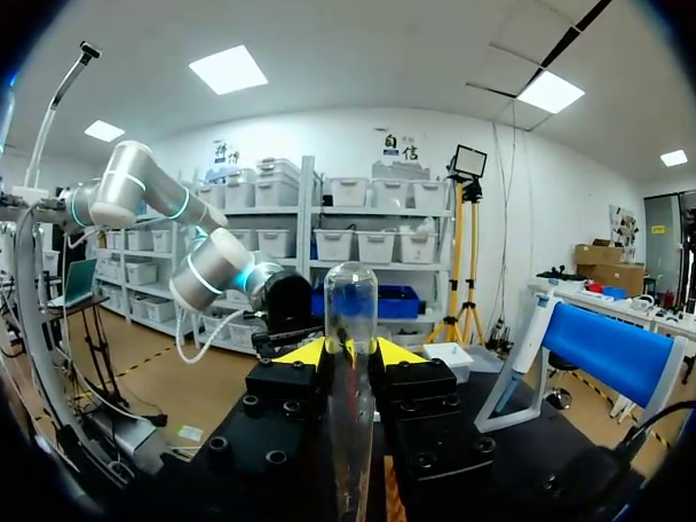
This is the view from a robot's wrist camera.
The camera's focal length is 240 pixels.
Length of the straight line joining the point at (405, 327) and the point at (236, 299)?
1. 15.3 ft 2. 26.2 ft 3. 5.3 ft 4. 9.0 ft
3
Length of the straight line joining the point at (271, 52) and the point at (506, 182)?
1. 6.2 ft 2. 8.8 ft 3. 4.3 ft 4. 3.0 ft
2
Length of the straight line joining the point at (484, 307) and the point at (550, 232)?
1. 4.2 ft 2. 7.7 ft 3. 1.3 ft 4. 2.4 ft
1
